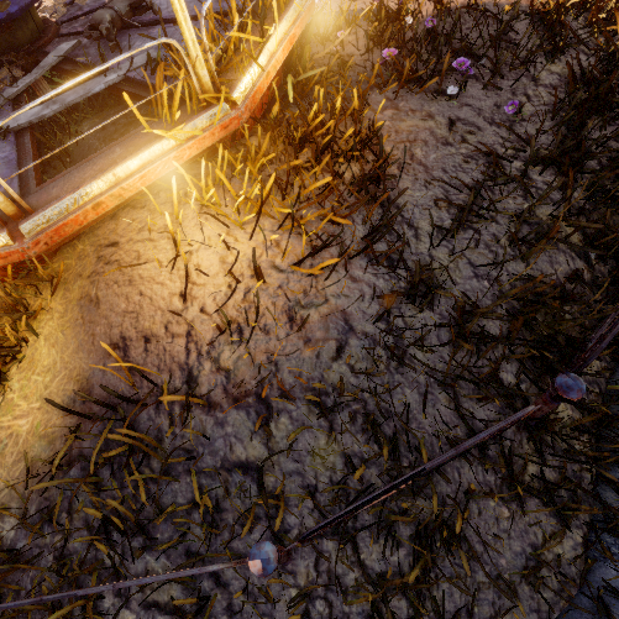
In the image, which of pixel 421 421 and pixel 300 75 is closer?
pixel 421 421

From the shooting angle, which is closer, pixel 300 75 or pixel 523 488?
pixel 523 488

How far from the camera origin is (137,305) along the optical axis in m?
3.10

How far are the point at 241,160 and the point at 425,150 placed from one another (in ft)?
6.65

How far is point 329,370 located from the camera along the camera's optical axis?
9.19ft

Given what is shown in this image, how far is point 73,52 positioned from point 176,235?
323 centimetres

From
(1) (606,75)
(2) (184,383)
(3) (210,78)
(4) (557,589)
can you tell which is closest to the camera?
(2) (184,383)

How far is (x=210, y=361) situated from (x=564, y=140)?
12.9 ft

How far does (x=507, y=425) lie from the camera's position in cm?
255

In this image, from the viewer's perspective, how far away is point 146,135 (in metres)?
3.39

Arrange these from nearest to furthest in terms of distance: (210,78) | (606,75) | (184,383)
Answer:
(184,383), (210,78), (606,75)

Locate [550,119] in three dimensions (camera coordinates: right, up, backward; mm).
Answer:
(2594, 2068, -4270)

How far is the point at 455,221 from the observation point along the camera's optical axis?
329 cm

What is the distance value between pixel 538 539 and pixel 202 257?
130 inches

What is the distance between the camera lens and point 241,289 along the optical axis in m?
3.06

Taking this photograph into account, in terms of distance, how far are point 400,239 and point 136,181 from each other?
234 cm

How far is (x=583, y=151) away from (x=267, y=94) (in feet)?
11.3

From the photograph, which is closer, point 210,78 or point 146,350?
point 146,350

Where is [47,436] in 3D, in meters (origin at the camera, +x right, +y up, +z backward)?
(-2.08, -1.00, -3.11)

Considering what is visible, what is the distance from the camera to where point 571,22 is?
5036mm

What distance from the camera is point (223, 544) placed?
262cm

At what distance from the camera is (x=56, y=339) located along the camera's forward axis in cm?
335

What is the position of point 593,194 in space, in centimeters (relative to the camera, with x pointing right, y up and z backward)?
(273, 112, -387)
